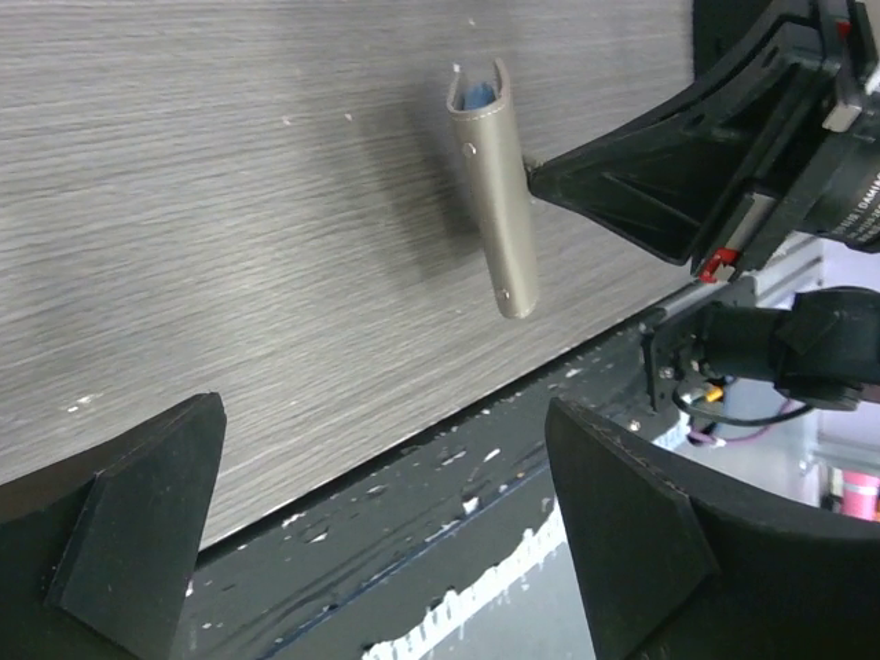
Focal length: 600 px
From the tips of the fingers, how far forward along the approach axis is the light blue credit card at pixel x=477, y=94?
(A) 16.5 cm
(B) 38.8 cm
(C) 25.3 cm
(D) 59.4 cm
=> (A)
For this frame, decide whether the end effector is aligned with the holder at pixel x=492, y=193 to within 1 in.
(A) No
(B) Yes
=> (A)
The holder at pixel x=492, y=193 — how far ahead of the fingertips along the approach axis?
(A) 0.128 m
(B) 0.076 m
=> (A)
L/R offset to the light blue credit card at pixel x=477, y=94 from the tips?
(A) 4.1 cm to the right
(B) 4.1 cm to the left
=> (A)
